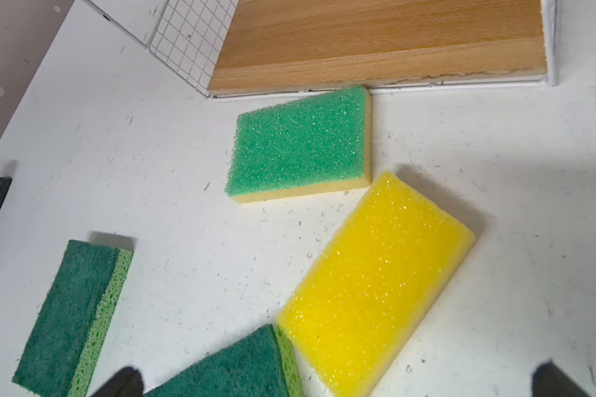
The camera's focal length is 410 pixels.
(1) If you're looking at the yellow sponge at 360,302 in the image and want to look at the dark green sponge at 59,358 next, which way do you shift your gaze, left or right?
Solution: Left.
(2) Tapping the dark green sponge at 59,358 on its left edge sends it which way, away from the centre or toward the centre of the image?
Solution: Toward the centre.
